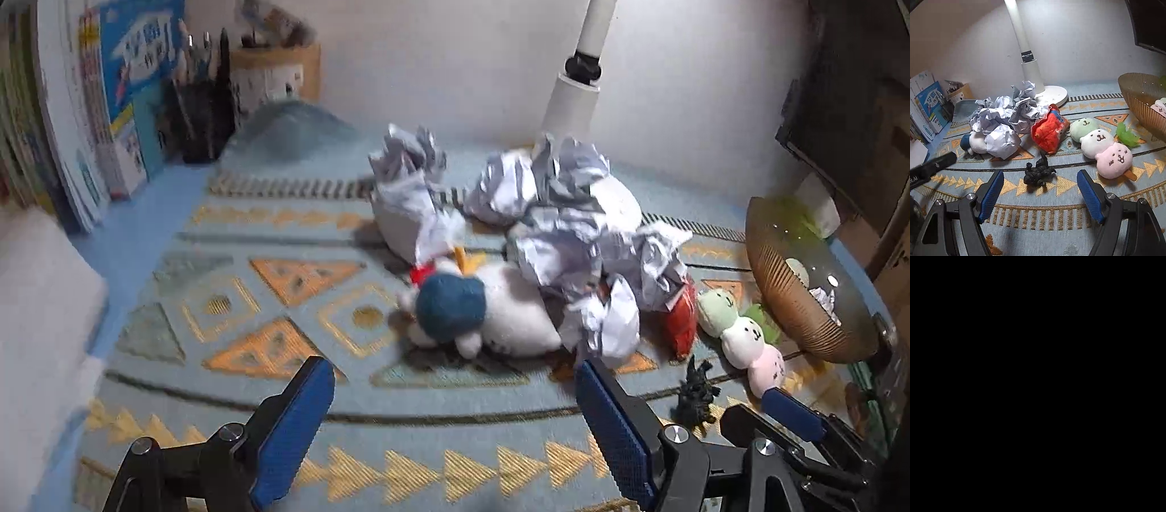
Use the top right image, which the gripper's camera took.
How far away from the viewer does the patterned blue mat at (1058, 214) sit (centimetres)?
11 centimetres

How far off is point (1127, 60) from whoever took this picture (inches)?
12 inches

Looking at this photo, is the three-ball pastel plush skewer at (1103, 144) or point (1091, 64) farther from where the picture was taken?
Point (1091, 64)

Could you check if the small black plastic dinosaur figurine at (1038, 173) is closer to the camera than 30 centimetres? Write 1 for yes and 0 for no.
1

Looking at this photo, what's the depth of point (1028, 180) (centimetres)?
14 centimetres

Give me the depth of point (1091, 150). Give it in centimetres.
14 centimetres

